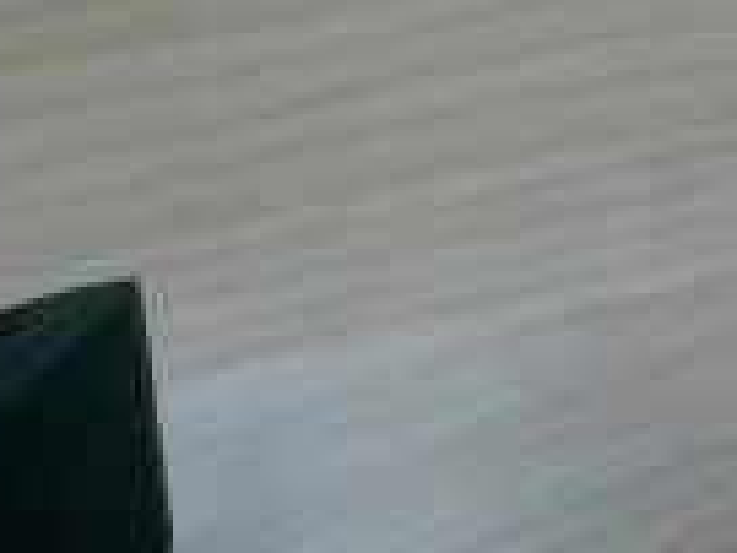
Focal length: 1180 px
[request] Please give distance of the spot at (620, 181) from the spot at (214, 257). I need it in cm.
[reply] 5.2 centimetres
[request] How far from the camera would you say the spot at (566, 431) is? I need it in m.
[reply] 0.131 metres
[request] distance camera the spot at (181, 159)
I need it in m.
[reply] 0.162 metres
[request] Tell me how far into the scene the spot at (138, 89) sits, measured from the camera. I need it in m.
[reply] 0.171 metres
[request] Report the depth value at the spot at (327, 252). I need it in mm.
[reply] 151 millimetres
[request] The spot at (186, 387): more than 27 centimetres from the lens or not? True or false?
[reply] false
